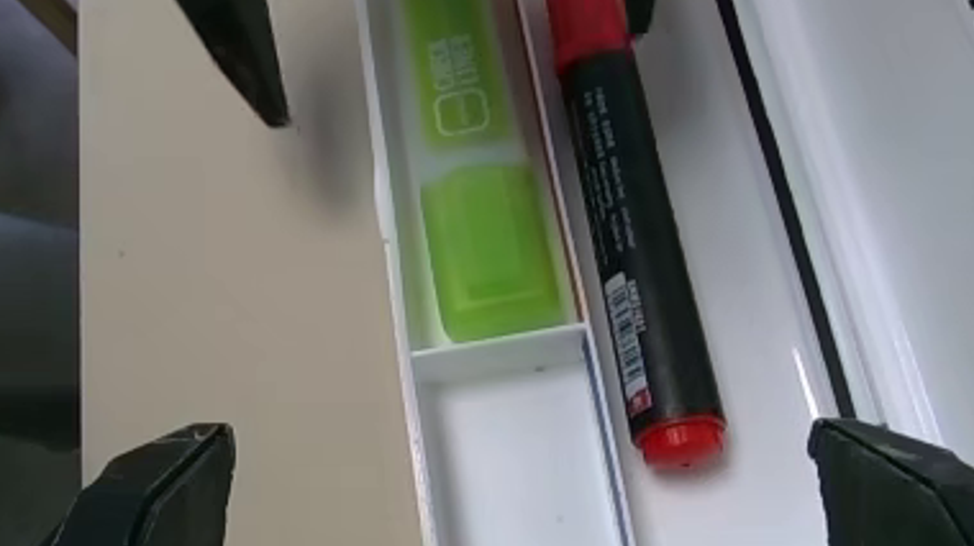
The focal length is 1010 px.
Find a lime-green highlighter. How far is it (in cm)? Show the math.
Location: (480, 183)
Endpoints: (407, 142), (516, 122)
Span in pixels = sqrt((516 - 407)^2 + (142 - 122)^2) = 111 px
Physical span: about 2.5 cm
Depth = focal length * physical span / span in pixels = 1010 * 2.5 / 111 = 22.7 cm
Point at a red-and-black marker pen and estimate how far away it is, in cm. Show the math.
Location: (670, 388)
Endpoints: (589, 222), (669, 204)
Span in pixels = sqrt((669 - 589)^2 + (222 - 204)^2) = 82 px
Physical span: about 1.7 cm
Depth = focal length * physical span / span in pixels = 1010 * 1.7 / 82 = 20.9 cm
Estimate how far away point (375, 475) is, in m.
0.210
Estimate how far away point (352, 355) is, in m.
0.221
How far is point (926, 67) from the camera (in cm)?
18.4
